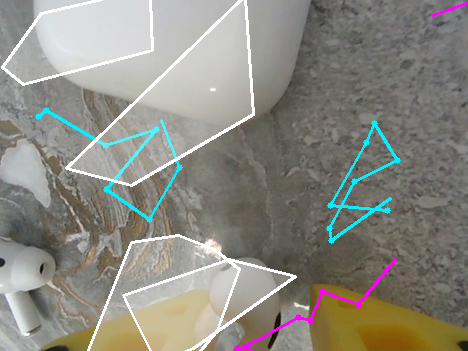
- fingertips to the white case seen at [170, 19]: left 17 mm, up 66 mm, forward 4 mm
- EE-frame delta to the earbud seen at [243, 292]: left 4 mm, up 11 mm, back 8 mm
